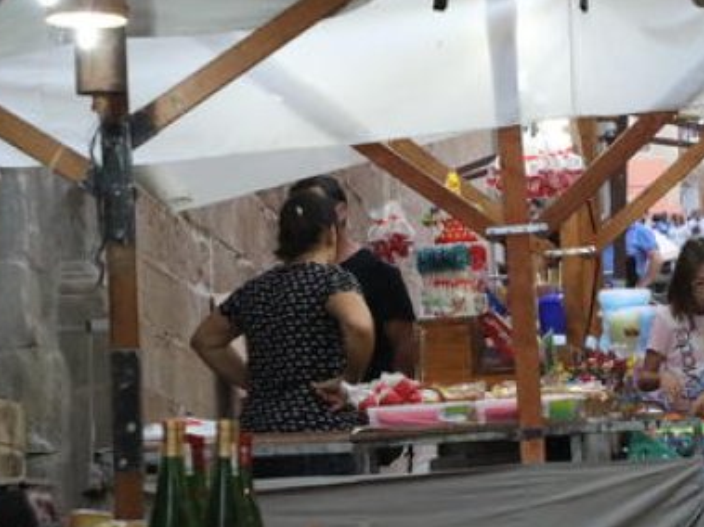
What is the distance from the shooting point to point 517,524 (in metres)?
8.81

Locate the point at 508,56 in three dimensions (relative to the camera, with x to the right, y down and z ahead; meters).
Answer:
(0.51, -0.67, 10.28)

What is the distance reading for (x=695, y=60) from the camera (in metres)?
10.4

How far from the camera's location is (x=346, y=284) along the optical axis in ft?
31.2

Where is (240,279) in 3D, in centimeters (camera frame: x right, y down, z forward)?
(-65, 9, 1860)

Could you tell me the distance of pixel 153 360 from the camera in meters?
15.7

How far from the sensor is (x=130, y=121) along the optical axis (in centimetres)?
714

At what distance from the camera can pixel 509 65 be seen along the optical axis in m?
10.3

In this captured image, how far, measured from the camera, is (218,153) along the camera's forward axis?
1011cm

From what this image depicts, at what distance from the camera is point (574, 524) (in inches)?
347

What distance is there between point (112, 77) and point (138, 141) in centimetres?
18

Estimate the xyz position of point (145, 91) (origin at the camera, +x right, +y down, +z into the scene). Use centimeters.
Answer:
(-58, -48, 899)

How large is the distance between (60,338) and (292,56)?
387cm

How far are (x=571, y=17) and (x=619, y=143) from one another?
0.69m

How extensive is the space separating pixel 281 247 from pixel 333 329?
1.31ft

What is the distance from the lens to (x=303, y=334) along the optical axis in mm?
9466

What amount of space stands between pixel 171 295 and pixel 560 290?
2288 mm
